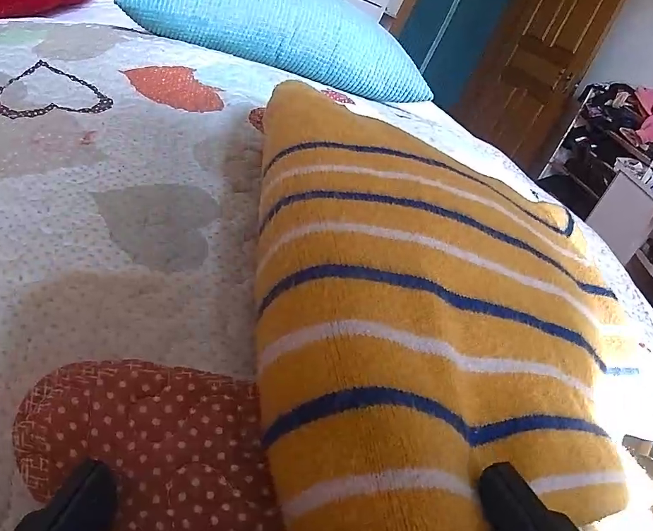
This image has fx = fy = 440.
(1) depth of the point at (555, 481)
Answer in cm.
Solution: Approx. 10.5 cm.
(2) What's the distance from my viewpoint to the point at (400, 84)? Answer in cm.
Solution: Approx. 55.9 cm.
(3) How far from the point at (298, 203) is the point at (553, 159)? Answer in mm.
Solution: Approx. 2410 mm.
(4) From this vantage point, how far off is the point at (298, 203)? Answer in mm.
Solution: Approx. 156 mm.
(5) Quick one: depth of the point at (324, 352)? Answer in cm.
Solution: Approx. 10.6 cm.
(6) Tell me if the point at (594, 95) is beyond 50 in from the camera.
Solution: Yes.
